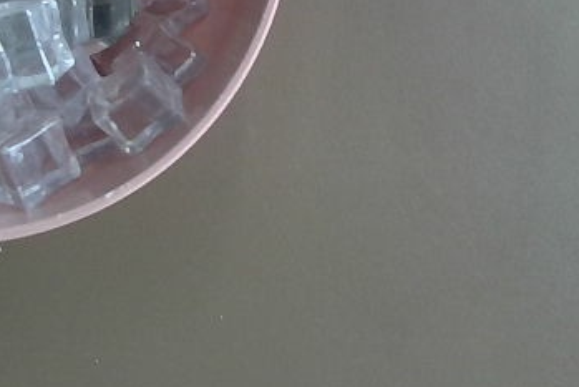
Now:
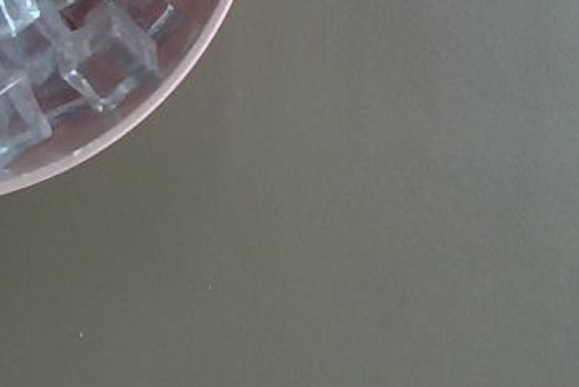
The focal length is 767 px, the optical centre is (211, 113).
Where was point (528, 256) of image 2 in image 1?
[526, 291]
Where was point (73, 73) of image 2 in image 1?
[104, 118]
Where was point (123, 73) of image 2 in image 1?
[150, 118]
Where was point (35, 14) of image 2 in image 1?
[70, 62]
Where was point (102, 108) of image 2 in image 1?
[129, 150]
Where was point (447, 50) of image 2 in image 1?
[451, 93]
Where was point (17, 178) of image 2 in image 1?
[50, 218]
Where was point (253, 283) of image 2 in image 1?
[263, 314]
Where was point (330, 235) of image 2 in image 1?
[338, 268]
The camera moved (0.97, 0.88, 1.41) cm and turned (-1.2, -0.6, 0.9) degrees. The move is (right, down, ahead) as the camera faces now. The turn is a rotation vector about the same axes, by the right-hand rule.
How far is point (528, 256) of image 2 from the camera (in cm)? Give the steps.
Same point in image 1: (526, 291)
Lens distortion: small
With the camera's turn undone = (526, 291) rotated by (1.2, 0.6, -0.9) degrees = (537, 270)
Parallax in y = 270 - 256 = 14 px
Pixels from centre = 270 - 113 = 157 px
Depth = (focal length · move down - pixels from centre · move ahead) / parallax = (767 · 0.88 - 157 · 1.41) / 14 = (674.96 - 221.37) / 14 = 453.59 / 14 = 32.4 cm
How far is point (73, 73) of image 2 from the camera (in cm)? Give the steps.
Same point in image 1: (104, 118)
Lens distortion: small
With the camera's turn undone = (104, 118) rotated by (1.2, 0.6, -0.9) degrees = (112, 104)
Parallax in x = 112 - 73 = 39 px
Pixels from centre = 112 - 211 = -99 px
Depth = (focal length · move right - pixels from centre · move ahead) / parallax = (767 · 0.97 - (-99) · 1.41) / 39 = (743.99 - (-139.59)) / 39 = 883.58 / 39 = 22.7 cm
